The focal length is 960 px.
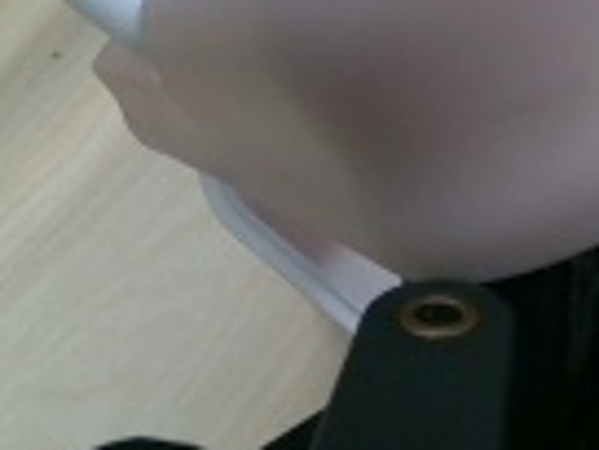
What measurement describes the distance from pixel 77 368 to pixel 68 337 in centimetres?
1.1

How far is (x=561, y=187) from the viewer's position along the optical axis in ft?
0.26

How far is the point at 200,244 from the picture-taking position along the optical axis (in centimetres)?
33.2

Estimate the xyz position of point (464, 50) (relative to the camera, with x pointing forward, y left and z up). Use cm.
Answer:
(7.4, -1.3, 1.4)

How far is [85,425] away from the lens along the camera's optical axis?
0.32 metres

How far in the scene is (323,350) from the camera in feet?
1.03

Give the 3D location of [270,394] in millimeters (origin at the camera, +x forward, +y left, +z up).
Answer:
(314, 7, -53)

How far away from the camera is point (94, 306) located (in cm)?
33.2

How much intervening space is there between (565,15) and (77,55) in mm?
308

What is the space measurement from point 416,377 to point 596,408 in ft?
0.08

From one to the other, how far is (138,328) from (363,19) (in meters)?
0.26

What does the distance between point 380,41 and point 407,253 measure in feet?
0.07

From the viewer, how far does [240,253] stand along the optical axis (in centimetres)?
32.9

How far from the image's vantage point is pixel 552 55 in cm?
7.4

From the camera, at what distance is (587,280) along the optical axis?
0.281 ft

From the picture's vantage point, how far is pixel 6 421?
327 millimetres

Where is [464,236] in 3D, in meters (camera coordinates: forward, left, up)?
(0.085, -0.015, -0.001)
